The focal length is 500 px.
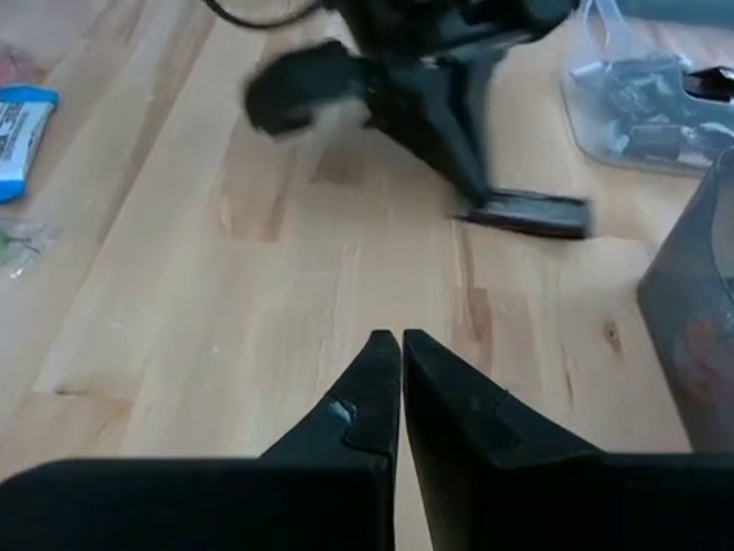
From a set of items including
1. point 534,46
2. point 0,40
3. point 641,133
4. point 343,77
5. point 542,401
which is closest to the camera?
point 542,401

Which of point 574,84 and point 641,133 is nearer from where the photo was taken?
point 641,133

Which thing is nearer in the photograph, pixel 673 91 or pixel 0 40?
pixel 673 91

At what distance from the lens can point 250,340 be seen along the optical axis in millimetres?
226

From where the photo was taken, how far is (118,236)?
0.834 ft

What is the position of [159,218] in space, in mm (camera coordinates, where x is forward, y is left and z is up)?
(265, 111, 31)

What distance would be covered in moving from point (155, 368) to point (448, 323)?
0.441ft

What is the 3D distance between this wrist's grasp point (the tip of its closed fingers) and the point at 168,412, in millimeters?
135

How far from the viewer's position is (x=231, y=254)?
0.835 ft

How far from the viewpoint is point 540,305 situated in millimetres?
254

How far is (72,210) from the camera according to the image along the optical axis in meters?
0.262

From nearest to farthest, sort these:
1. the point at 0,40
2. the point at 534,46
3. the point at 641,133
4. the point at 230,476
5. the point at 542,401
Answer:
the point at 230,476
the point at 542,401
the point at 641,133
the point at 0,40
the point at 534,46

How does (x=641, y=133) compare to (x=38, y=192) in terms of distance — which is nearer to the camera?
(x=38, y=192)

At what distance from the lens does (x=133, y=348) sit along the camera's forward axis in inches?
8.57

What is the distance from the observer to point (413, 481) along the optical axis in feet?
0.641

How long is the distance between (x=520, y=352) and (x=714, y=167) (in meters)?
0.116

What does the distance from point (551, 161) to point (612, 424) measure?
178 millimetres

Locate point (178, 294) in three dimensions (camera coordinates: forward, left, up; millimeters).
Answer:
(237, 90, -9)

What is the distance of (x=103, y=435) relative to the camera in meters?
0.194

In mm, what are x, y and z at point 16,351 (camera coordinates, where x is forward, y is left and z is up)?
(211, 151, -33)

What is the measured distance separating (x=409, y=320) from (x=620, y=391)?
101 mm

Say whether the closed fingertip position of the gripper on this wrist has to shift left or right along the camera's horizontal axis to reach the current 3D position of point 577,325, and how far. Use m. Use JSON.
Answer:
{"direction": "right", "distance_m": 0.095}

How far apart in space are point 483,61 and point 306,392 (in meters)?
0.197

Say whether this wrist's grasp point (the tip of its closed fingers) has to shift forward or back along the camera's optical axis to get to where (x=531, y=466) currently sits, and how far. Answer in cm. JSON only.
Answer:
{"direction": "back", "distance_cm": 5.4}

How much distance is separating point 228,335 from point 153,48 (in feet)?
0.849

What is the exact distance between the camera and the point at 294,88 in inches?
9.49

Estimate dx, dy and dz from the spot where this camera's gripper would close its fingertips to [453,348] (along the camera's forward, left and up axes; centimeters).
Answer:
(12.5, -3.1, -1.6)
